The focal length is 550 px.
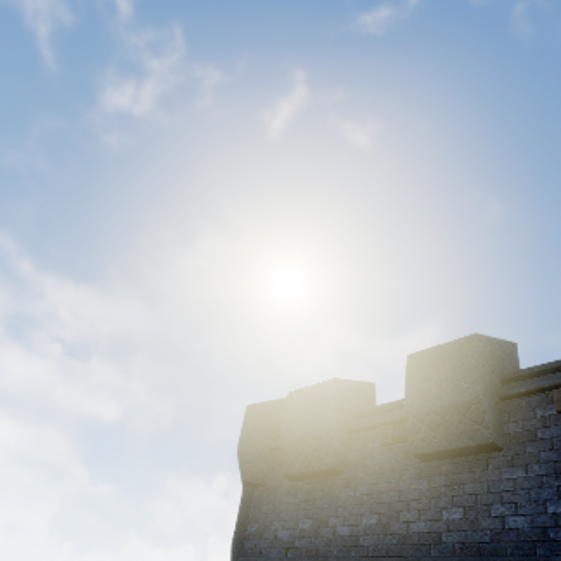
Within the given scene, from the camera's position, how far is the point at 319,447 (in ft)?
35.4

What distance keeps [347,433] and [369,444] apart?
1.96ft

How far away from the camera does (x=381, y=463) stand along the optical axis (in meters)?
10.1

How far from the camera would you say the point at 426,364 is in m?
9.93

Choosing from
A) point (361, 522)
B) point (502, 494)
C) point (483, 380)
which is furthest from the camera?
point (361, 522)

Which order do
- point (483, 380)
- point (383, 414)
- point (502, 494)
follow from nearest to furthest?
point (502, 494) < point (483, 380) < point (383, 414)

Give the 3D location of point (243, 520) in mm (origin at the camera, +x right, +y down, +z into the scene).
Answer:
(-892, 5081, 11675)

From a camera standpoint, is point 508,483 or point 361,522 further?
point 361,522

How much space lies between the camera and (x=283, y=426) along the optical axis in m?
11.7

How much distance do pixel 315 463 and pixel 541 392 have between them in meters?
4.12

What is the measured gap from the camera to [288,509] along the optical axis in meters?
11.1

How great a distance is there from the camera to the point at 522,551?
7748mm

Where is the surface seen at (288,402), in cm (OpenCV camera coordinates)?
(4, 265, 1206)

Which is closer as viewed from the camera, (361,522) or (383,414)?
(361,522)

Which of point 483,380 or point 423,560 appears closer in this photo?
point 423,560

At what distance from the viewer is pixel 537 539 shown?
7.71 meters

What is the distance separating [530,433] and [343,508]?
3.44 m

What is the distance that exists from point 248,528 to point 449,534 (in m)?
4.57

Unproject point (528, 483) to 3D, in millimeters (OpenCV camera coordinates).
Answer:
(3265, 2794, 8185)

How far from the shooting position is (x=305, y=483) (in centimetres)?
1111

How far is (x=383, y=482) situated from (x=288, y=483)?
237cm

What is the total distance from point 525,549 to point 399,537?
1.94m

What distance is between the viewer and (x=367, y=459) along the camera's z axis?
1036 cm
